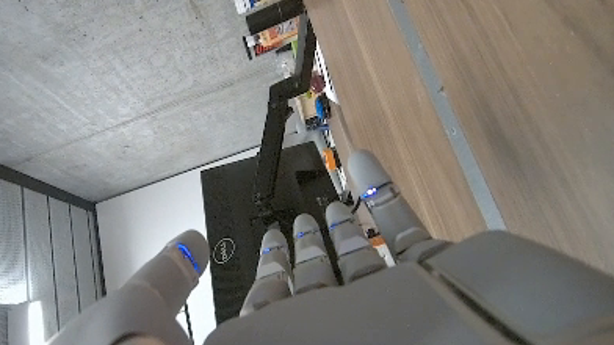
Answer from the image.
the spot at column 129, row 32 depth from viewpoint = 122 centimetres.
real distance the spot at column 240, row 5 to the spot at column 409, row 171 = 106 centimetres.
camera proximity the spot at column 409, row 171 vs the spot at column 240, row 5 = The spot at column 409, row 171.
